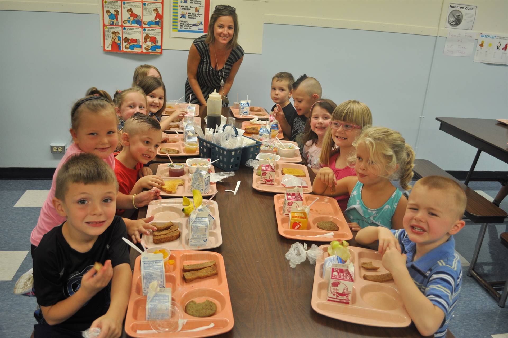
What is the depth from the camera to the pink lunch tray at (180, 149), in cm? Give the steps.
Opposite edges: (157, 153), (198, 151)
True size across the view: about 27.6 cm
Size in pixels = sqrt((198 - 157)^2 + (153 - 151)^2) = 41 px
Focal length: about 380 px
Distance from the camera = focal length * true size / size in pixels = 380 * 27.6 / 41 = 255.8 cm
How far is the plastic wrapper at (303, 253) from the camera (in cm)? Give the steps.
Opposite edges: (285, 257), (322, 250)
True size across the view: about 13.8 cm
Size in pixels = sqrt((322 - 285)^2 + (257 - 250)^2) = 38 px
Distance from the camera = focal length * true size / size in pixels = 380 * 13.8 / 38 = 138.0 cm
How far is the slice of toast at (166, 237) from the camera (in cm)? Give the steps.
Opposite edges: (152, 241), (180, 233)
True size across the view: about 10.8 cm
Size in pixels = sqrt((180 - 152)^2 + (241 - 233)^2) = 29 px
Distance from the camera = focal length * true size / size in pixels = 380 * 10.8 / 29 = 141.5 cm
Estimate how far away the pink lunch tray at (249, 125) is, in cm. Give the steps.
Opposite edges: (241, 127), (282, 131)
True size across the view: about 33.7 cm
Size in pixels = sqrt((282 - 241)^2 + (131 - 127)^2) = 41 px
Distance from the camera = focal length * true size / size in pixels = 380 * 33.7 / 41 = 312.3 cm
